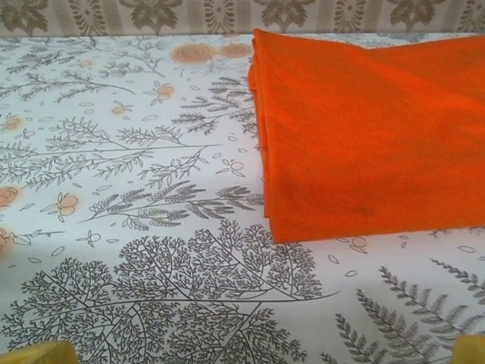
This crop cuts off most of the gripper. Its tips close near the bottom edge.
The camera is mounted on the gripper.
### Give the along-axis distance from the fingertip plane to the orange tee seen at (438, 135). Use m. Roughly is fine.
Around 0.18 m to go.

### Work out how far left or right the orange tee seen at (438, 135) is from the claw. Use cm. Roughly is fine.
Best guess: 12 cm to the right.

